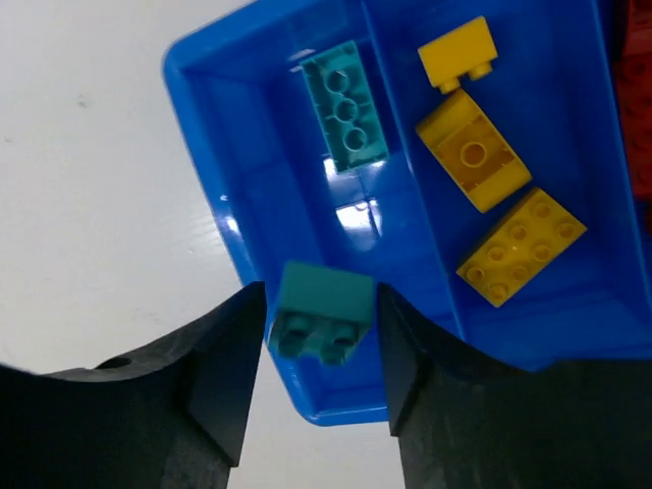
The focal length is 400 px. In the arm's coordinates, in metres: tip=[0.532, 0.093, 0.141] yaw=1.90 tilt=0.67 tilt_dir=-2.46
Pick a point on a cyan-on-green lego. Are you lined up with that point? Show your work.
Cyan-on-green lego: at (324, 305)
Going straight down, the gripper lands at: (319, 292)
Gap right in the picture ≈ 0.007 m
Gap up in the picture ≈ 0.002 m
Picture right, in the arm's axes = (cos(yaw), sin(yaw)) = (cos(1.90), sin(1.90)) = (-0.323, 0.946)
Picture up, in the arm's axes = (-sin(yaw), cos(yaw)) = (-0.946, -0.323)
Move = gap right * picture right + gap up * picture up = 0.007 * (-0.323, 0.946) + 0.002 * (-0.946, -0.323) = (-0.004, 0.006) m
Goal = tip + move = (0.532, 0.093) + (-0.004, 0.006) = (0.528, 0.099) m
Distance to move = sqrt((-0.004)^2 + 0.006^2) = 0.007 m
Lined up (within 0.02 m)? 0.007 < 0.02, so yes
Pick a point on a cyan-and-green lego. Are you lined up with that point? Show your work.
Cyan-and-green lego: at (336, 78)
Going straight down, the gripper lands at: (319, 292)
Gap right in the picture ≈ -0.017 m (measured in the arm's xy plane; from this camera angle, the point appears right of the landing spot)
Gap up in the picture ≈ 0.087 m
Picture right, in the arm's axes = (cos(yaw), sin(yaw)) = (cos(1.90), sin(1.90)) = (-0.323, 0.946)
Picture up, in the arm's axes = (-sin(yaw), cos(yaw)) = (-0.946, -0.323)
Move = gap right * picture right + gap up * picture up = -0.017 * (-0.323, 0.946) + 0.087 * (-0.946, -0.323) = (-0.077, -0.044) m
Goal = tip + move = (0.532, 0.093) + (-0.077, -0.044) = (0.455, 0.049) m
Distance to move = sqrt((-0.077)^2 + (-0.044)^2) = 0.089 m
Lined up (within 0.02 m)? 0.089 >= 0.02, so no
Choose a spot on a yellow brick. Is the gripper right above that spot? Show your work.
Yellow brick: at (465, 50)
Going straight down, the gripper lands at: (319, 292)
Gap right in the picture ≈ 0.048 m
Gap up in the picture ≈ 0.097 m
Picture right, in the arm's axes = (cos(yaw), sin(yaw)) = (cos(1.90), sin(1.90)) = (-0.323, 0.946)
Picture up, in the arm's axes = (-sin(yaw), cos(yaw)) = (-0.946, -0.323)
Move = gap right * picture right + gap up * picture up = 0.048 * (-0.323, 0.946) + 0.097 * (-0.946, -0.323) = (-0.107, 0.014) m
Goal = tip + move = (0.532, 0.093) + (-0.107, 0.014) = (0.425, 0.107) m
Distance to move = sqrt((-0.107)^2 + 0.014^2) = 0.108 m
Lined up (within 0.02 m)? 0.108 >= 0.02, so no
